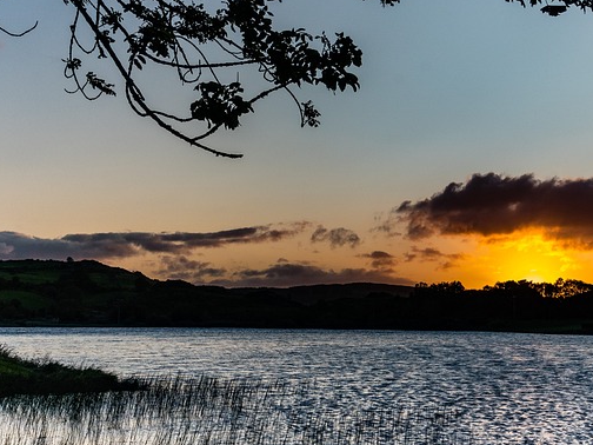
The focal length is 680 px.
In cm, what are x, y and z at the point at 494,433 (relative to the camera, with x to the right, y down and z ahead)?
(696, 739, 2227)

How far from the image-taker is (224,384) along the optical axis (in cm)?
3824

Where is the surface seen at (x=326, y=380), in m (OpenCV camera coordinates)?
(2.09, 10.28, 42.67)

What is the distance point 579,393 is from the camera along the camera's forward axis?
3539cm

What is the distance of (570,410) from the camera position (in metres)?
28.2

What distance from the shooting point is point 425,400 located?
32.2m

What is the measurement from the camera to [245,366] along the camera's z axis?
2176 inches

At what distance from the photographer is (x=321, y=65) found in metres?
5.11

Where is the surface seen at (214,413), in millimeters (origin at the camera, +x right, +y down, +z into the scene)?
(-3083, 7610, 26527)

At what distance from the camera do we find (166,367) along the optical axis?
173 ft

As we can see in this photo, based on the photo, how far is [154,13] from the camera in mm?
5774

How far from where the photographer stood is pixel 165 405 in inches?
1141
